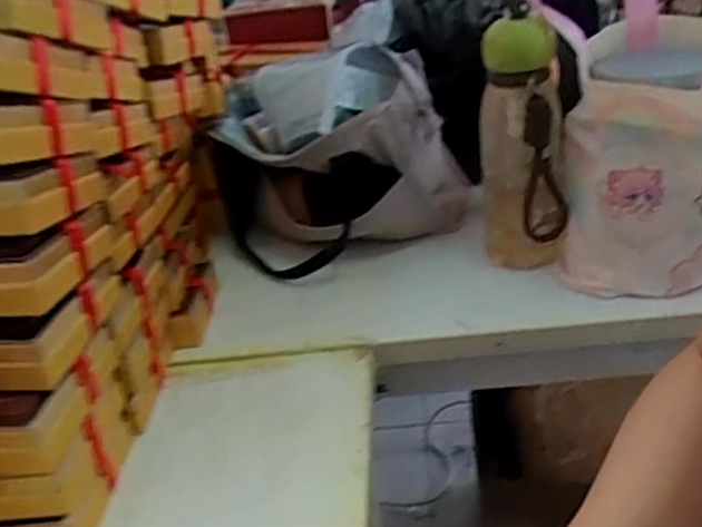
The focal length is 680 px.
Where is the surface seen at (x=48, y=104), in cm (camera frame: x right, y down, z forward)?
(-19.2, -10.1, 43.1)

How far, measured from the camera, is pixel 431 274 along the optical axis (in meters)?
0.665

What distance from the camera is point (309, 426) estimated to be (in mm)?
497

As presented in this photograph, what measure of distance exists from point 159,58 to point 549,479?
745 mm

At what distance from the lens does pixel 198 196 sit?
0.741 metres

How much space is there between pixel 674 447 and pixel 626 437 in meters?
0.031

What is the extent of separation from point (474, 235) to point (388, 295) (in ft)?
0.405

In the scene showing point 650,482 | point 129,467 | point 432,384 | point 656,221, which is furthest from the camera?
point 432,384

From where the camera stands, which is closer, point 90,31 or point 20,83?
point 20,83

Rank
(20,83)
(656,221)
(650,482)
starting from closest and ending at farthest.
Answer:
(650,482) → (20,83) → (656,221)

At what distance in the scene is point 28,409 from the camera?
0.393 metres

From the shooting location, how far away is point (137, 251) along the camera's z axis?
1.786ft

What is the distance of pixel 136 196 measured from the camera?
1.793ft

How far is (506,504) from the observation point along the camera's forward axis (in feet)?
3.072

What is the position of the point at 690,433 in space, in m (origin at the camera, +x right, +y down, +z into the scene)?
(0.189, 0.095, 0.378)

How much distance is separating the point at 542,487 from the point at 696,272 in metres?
0.493

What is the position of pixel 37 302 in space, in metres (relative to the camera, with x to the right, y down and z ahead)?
(-0.179, 0.022, 0.388)

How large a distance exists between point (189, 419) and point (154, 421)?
2.9 cm

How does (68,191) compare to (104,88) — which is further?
(104,88)

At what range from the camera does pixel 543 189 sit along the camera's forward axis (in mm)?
600

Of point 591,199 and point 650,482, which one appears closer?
point 650,482

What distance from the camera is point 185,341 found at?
0.612 meters

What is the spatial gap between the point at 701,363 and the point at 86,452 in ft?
1.277
